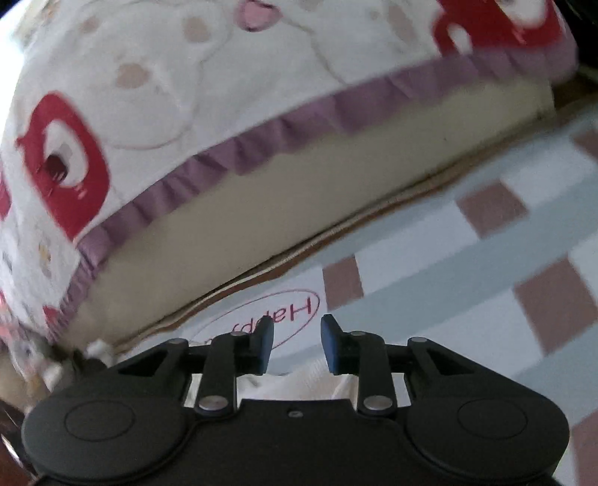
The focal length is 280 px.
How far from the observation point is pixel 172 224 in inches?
14.80

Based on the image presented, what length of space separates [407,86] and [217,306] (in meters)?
0.41

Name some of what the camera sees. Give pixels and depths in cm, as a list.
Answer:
- bear-print quilt [149,93]: 24.4 cm

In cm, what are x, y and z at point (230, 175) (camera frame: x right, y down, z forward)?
(-7.7, -10.6, 32.5)

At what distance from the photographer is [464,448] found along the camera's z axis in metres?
0.04

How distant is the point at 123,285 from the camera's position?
0.48 m

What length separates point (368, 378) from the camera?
6.9 cm

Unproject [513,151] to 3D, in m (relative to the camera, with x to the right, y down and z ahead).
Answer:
(0.270, -0.137, 0.246)

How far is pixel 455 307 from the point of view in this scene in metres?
0.21

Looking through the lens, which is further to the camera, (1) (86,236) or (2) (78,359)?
(2) (78,359)

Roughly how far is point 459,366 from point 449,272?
0.19 metres

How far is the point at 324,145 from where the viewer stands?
0.976ft

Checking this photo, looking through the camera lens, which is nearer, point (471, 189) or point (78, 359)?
point (471, 189)

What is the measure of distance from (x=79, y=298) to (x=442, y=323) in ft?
2.27

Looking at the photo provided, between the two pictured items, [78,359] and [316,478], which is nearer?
[316,478]

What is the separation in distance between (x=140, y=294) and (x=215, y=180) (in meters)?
0.31

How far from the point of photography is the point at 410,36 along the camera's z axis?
0.20 metres

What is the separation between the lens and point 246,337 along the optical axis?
0.10 meters
